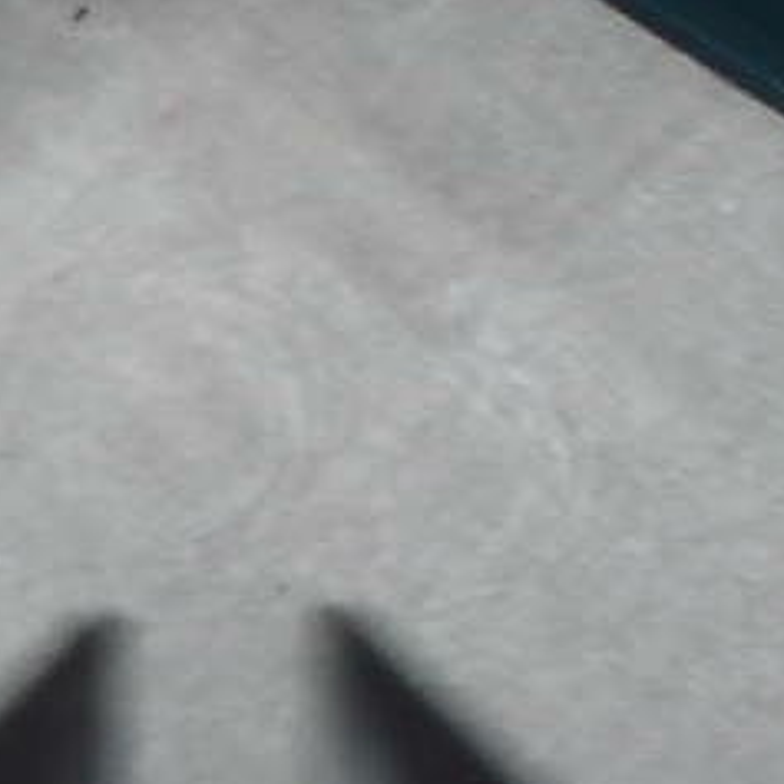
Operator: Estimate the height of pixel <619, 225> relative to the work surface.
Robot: 0.0 cm
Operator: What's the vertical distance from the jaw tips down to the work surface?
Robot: 18.9 cm
